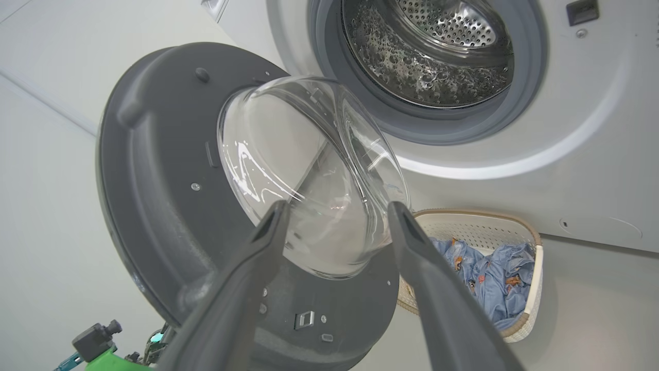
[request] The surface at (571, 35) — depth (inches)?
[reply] The surface at (571, 35) sits about 8.5 inches away.
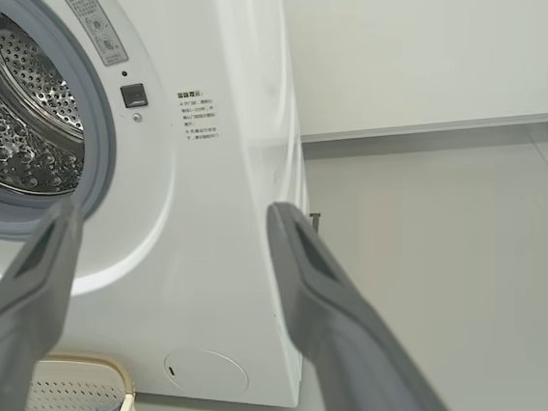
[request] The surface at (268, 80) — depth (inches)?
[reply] The surface at (268, 80) sits about 20.8 inches away.
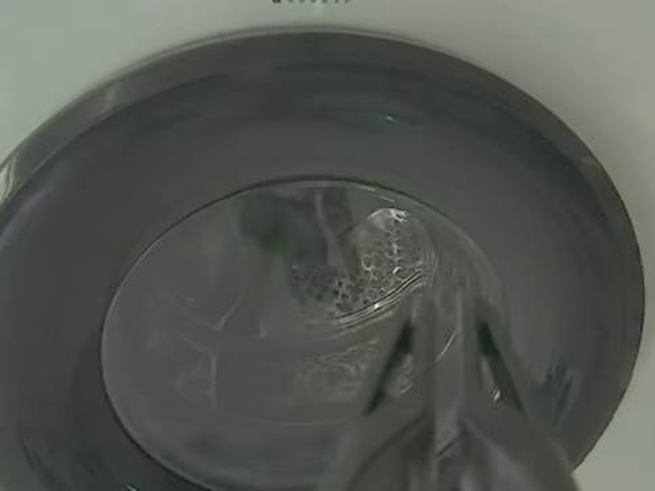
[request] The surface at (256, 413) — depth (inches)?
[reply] The surface at (256, 413) sits about 20.0 inches away.
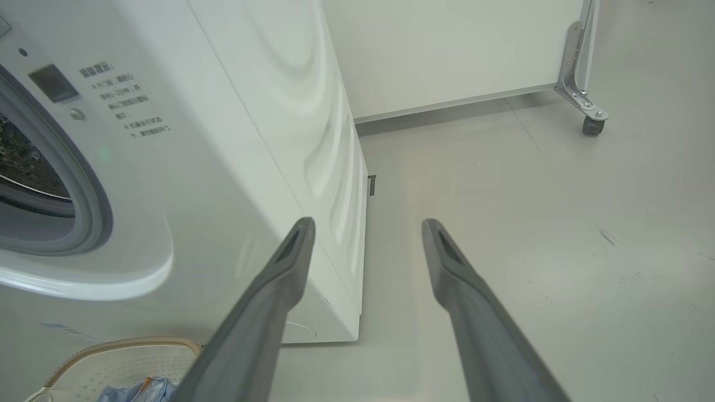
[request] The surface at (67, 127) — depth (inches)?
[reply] The surface at (67, 127) sits about 7.3 inches away.
